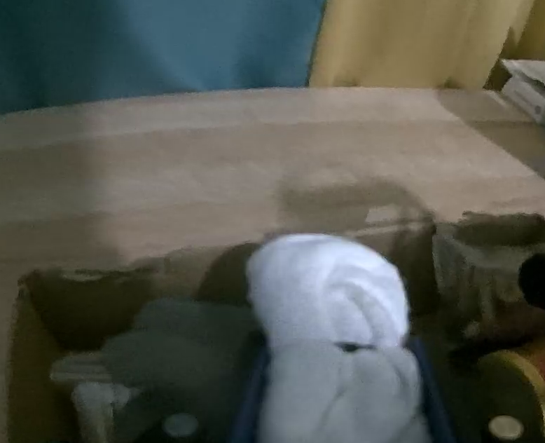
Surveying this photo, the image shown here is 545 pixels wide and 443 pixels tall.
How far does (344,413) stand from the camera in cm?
9.2

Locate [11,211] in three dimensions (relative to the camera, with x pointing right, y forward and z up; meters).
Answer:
(-0.196, 0.279, 0.009)

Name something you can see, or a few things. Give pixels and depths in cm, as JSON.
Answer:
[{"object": "rolled white cloth", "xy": [333, 352], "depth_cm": 10.4}, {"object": "open cardboard box", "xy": [28, 348], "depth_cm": 14.1}]

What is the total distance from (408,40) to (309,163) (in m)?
0.20

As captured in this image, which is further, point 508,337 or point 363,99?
point 363,99

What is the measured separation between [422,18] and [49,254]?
1.301ft

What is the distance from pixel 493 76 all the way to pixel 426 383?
0.53 meters

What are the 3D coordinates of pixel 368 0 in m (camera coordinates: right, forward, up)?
(0.085, 0.369, 0.214)

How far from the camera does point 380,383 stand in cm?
9.6

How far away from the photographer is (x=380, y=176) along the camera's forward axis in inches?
13.13

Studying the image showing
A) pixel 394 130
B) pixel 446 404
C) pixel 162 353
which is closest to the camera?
pixel 446 404

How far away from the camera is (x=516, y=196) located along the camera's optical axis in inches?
12.79

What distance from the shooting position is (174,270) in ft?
0.55

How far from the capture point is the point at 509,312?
175 mm

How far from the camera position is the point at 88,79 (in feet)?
1.23

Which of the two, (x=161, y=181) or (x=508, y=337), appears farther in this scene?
(x=161, y=181)

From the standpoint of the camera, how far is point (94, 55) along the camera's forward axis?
35.8 cm

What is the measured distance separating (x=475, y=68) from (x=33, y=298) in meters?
0.51
